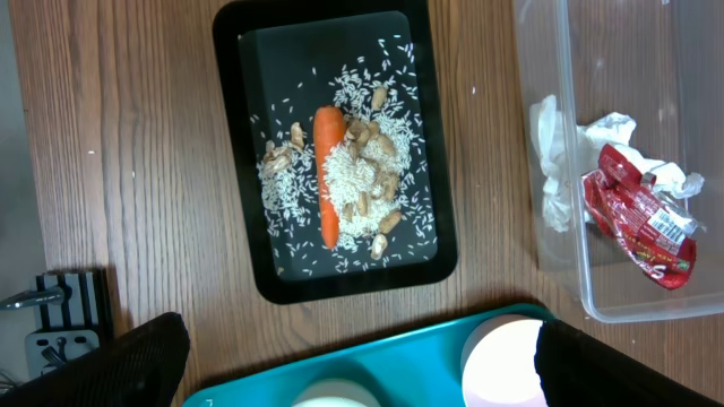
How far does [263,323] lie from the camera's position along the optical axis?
37.7cm

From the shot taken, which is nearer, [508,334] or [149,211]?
[508,334]

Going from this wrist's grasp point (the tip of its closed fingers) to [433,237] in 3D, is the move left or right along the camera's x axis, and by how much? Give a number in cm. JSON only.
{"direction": "right", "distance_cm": 7.2}

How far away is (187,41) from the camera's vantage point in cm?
34.9

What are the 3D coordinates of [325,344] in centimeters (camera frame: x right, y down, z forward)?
(-3.9, 14.5, 38.0)

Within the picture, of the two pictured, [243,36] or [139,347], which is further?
[243,36]

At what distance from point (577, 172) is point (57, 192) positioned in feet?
1.561

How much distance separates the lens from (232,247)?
0.369 metres

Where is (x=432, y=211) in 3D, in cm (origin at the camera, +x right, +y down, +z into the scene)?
(6.9, 0.7, 36.8)

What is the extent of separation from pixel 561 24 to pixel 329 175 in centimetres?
21.6

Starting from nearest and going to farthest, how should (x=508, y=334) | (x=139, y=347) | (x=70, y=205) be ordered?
(x=139, y=347) < (x=508, y=334) < (x=70, y=205)

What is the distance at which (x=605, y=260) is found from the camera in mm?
375

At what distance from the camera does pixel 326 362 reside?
379 mm

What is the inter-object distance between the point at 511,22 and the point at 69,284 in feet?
1.626

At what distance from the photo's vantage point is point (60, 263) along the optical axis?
14.39 inches

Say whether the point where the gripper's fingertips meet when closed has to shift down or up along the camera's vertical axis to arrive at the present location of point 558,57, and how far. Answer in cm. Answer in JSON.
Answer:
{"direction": "up", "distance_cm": 14.3}

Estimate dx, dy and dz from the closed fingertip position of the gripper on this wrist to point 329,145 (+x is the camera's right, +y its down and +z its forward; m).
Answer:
(-0.029, -0.087, 0.237)

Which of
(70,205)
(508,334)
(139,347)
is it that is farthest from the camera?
(70,205)

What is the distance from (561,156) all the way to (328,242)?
22.4 cm

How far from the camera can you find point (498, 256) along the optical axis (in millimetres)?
376

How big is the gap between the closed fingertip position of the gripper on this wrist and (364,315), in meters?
0.295

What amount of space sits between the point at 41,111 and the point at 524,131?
0.472 m

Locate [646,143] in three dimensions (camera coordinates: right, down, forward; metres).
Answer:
(0.286, -0.062, 0.368)

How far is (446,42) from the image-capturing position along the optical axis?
13.97 inches

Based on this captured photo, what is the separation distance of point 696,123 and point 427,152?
0.270 metres

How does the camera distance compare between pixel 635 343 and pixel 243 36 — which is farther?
pixel 635 343

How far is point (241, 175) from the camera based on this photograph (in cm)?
35.6
